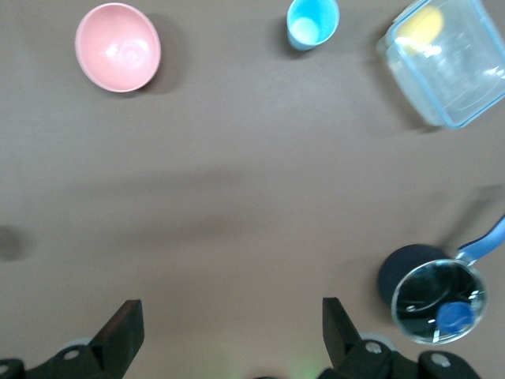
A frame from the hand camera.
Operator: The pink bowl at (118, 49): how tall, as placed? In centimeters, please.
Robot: As it sits, the pink bowl at (118, 49) is 5.3cm tall.
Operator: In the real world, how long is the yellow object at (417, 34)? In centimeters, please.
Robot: The length of the yellow object at (417, 34) is about 8.2cm.
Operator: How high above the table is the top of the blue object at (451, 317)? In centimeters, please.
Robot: Measured up from the table, the highest point of the blue object at (451, 317) is at 12.4cm.
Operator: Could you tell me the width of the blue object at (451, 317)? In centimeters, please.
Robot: The physical width of the blue object at (451, 317) comes out to 6.4cm.
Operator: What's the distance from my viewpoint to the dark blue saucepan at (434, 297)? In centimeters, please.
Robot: From where the picture was taken, the dark blue saucepan at (434, 297) is about 60.2cm away.
